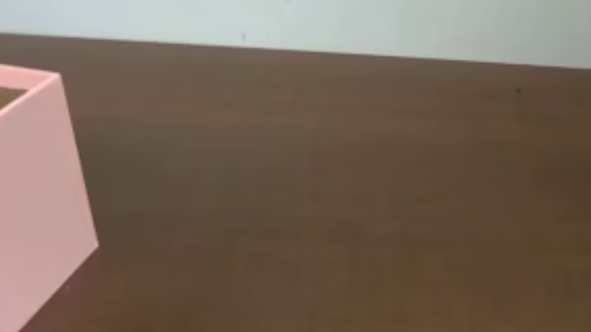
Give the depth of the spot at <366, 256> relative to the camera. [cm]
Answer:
It's roughly 38.2 cm from the lens.
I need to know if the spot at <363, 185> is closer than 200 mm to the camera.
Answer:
no
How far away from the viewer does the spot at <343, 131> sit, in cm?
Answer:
It's about 50.4 cm away.
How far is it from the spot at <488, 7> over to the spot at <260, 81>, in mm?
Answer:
Roughly 211 mm.
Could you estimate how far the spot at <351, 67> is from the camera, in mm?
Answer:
599 mm from the camera.
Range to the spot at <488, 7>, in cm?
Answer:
57.6 cm, roughly.
